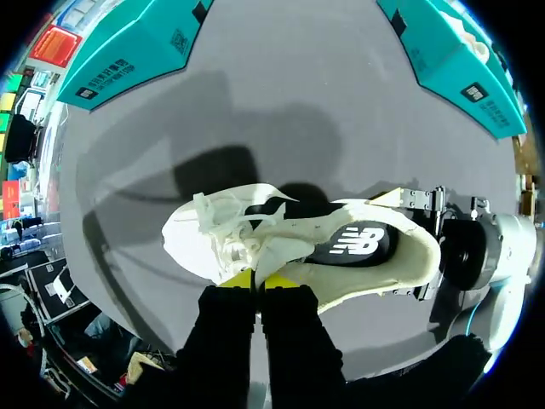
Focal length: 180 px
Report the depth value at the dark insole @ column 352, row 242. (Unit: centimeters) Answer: The dark insole @ column 352, row 242 sits about 16.9cm away.
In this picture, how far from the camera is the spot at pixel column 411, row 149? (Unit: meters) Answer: Approximately 0.184m.
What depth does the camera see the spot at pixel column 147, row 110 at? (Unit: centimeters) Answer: I'd estimate 23.5cm.
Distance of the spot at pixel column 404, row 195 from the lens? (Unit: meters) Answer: 0.149m.
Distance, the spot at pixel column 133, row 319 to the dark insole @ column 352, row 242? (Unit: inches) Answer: Somewhere around 19.9in.
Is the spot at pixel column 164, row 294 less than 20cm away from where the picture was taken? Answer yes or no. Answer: No.
